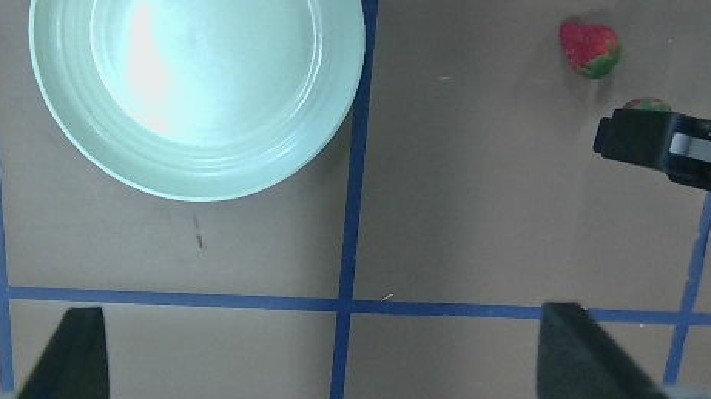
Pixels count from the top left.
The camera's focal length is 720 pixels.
**Locate the small red strawberry near (591, 46) first; is the plate near (198, 16) on its left or right side in the image?**
left

**In the image, which vertical direction moves the gripper away from the plate near (198, 16)?**
down

